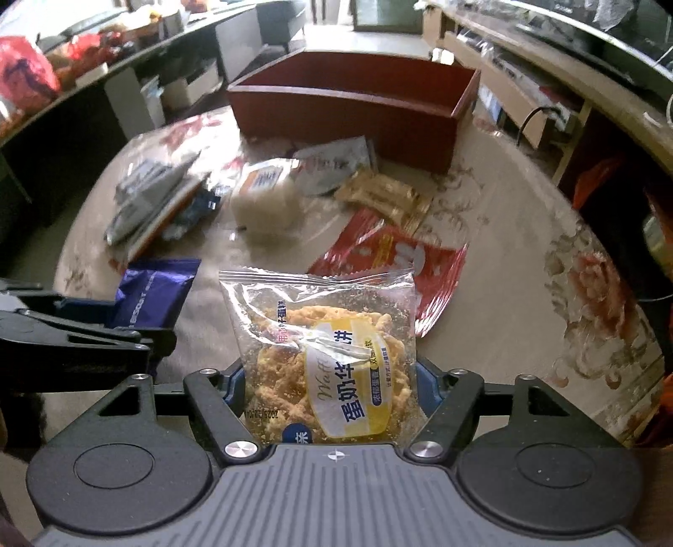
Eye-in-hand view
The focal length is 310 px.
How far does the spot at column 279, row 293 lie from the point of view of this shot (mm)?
137 mm or so.

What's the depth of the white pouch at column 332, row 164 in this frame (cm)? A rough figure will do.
I'd estimate 28 cm.

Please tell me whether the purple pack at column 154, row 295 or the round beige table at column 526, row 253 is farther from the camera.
The round beige table, it's more distant.

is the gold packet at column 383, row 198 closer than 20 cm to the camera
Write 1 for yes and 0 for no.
0

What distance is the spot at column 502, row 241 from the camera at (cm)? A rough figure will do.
The camera is 24 cm from the spot at column 502, row 241.

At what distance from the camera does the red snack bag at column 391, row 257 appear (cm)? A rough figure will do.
It's roughly 22 cm from the lens.

